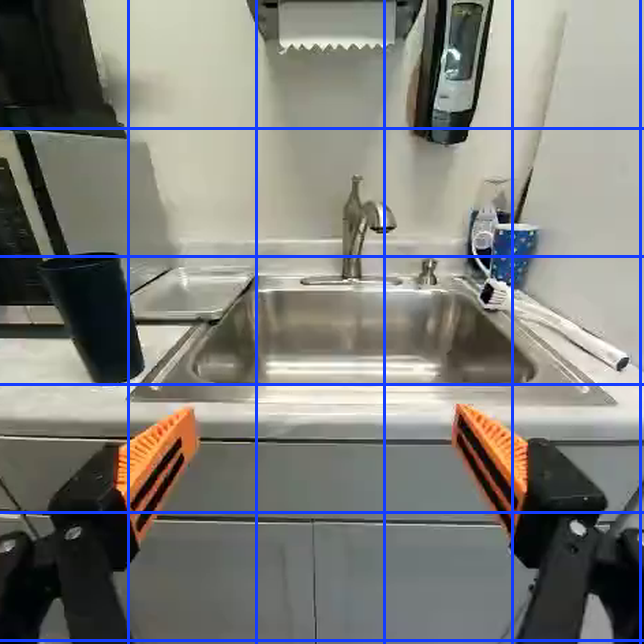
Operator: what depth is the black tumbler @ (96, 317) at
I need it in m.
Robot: Estimated at 0.408 metres.
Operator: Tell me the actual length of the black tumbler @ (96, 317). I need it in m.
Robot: I'd say 0.183 metres.
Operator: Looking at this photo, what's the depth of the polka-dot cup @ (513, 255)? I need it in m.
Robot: 0.731 metres or so.
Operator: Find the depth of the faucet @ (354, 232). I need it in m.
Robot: 0.768 metres from the camera.
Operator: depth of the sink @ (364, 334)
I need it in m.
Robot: Close to 0.840 metres.
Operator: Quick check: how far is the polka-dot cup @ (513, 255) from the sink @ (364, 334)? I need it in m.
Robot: I get 0.383 metres.
